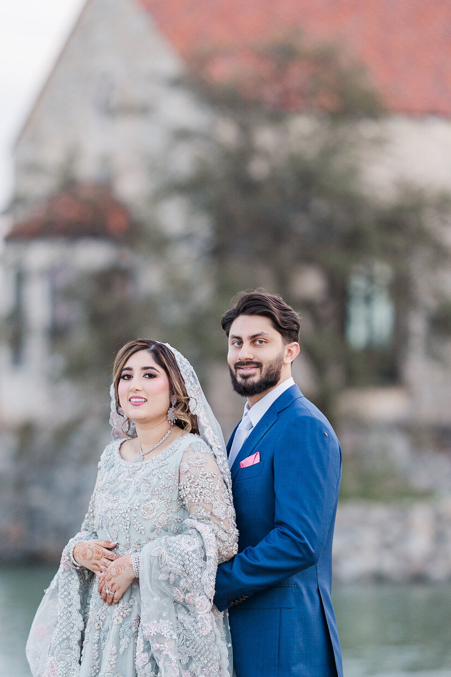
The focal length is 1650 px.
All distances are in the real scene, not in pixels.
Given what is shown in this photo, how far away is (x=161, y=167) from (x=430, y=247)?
4.62 m

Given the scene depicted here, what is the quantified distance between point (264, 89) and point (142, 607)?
22.9 metres

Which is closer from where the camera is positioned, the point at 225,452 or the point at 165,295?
the point at 225,452

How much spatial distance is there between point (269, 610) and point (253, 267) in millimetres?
21697

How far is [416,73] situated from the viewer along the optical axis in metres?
31.0

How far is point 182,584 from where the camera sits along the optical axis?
193 inches

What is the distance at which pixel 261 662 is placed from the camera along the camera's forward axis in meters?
5.03

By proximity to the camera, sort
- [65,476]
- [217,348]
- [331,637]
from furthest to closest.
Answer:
1. [65,476]
2. [217,348]
3. [331,637]

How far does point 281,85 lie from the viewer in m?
27.4

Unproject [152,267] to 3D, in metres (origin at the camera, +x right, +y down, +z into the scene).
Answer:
(-1.20, -1.16, 27.02)

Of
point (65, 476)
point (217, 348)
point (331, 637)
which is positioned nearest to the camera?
point (331, 637)

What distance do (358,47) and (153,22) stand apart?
12.8ft

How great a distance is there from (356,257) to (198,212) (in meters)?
2.63

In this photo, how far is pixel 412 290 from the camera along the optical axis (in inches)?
1082

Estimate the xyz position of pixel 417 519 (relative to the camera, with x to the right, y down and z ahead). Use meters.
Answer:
(3.01, 2.84, 25.86)

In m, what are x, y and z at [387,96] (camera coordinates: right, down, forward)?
(2.85, -4.25, 29.35)

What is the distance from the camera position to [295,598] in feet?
16.6

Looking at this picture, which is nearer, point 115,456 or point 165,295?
point 115,456

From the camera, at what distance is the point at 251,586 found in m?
4.94

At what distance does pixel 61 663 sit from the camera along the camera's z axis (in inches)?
198

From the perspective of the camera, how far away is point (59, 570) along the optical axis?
513cm

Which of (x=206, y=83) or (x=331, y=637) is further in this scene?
(x=206, y=83)

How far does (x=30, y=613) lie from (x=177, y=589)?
1753cm
